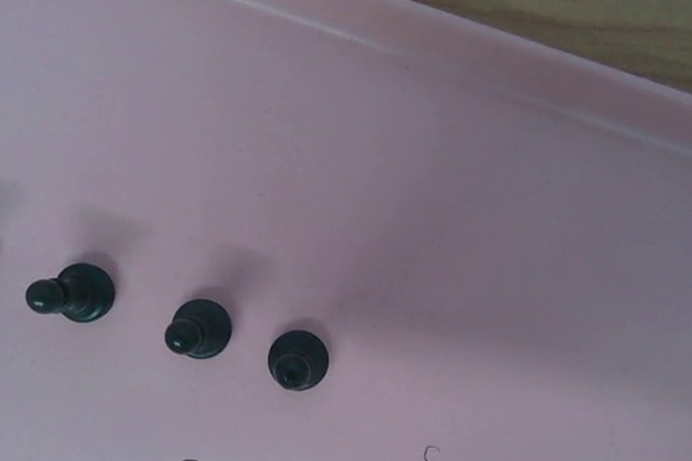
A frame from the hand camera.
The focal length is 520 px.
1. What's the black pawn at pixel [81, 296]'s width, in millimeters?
14 millimeters.
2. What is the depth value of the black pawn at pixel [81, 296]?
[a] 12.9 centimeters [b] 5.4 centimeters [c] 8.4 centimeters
[a]
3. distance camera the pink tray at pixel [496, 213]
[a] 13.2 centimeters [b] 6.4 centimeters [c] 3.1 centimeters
[a]
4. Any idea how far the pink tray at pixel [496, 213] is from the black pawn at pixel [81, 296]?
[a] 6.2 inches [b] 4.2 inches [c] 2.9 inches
[b]
